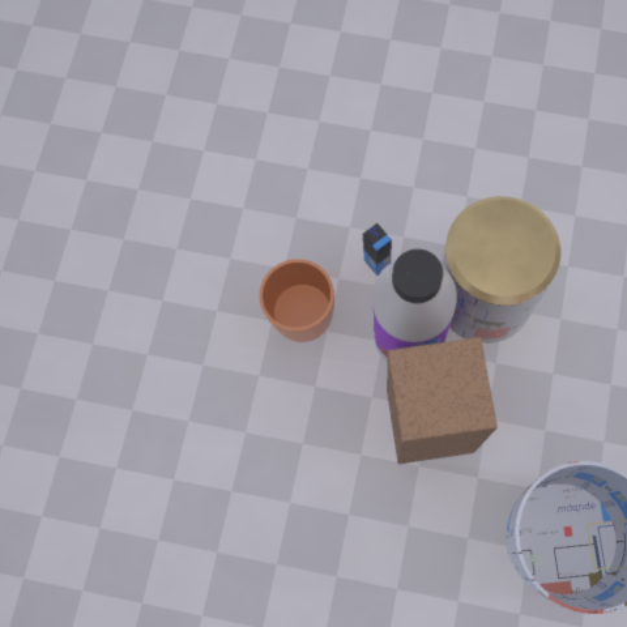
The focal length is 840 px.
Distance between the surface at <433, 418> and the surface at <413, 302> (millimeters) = 69
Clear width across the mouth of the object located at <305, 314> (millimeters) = 48
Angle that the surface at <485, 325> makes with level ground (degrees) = 90
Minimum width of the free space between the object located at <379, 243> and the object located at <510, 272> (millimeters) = 38
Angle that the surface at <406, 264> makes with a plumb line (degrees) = 90
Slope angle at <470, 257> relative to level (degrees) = 0
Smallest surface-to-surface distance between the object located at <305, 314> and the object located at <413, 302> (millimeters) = 30
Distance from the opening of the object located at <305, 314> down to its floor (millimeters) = 42
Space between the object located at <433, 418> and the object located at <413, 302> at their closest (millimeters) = 12
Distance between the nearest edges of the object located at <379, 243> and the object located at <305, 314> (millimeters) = 36
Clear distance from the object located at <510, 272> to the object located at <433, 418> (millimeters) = 30
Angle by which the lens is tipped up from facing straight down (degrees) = 17
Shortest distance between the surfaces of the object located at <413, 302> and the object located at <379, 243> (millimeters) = 26
